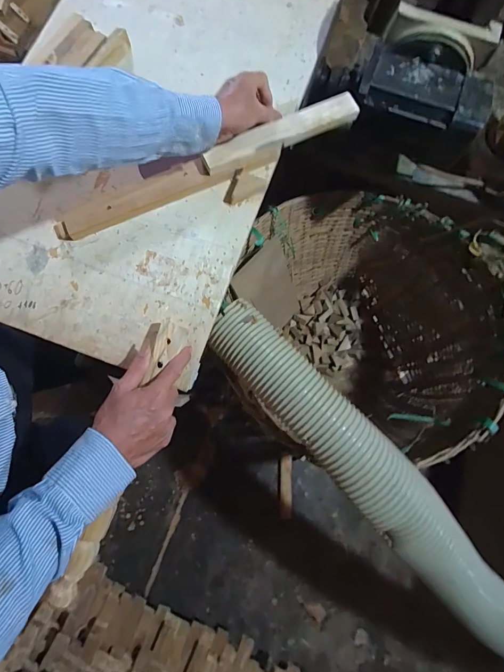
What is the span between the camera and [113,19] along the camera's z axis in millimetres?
594

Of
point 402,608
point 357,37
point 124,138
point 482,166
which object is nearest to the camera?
point 124,138

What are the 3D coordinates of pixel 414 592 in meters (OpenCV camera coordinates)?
(0.535, 0.847, 1.331)

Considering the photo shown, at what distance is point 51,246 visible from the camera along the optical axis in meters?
0.525

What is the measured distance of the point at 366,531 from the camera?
4.592ft

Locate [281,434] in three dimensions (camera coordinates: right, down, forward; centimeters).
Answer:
(6.3, 22.0, 85.0)

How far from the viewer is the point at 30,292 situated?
0.517 meters

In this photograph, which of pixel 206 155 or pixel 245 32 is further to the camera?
pixel 245 32

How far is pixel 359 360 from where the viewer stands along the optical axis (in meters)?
1.403

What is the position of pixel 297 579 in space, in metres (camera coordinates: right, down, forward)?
(0.144, 0.820, 1.316)

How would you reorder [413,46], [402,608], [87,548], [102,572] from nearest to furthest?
1. [87,548]
2. [413,46]
3. [102,572]
4. [402,608]

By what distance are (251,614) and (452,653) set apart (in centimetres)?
65.2

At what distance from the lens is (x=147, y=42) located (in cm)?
58.9

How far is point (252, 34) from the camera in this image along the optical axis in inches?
23.93

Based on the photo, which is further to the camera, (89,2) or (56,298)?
(89,2)

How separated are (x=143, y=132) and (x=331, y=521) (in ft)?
4.682

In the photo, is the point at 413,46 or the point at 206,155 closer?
the point at 206,155

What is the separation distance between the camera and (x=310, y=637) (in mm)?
1346

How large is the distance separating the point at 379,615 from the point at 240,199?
148.8cm

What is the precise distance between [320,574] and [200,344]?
1197 mm

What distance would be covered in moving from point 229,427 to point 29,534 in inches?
41.71

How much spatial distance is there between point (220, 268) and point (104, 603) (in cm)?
113.0

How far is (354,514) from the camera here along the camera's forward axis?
142.4cm
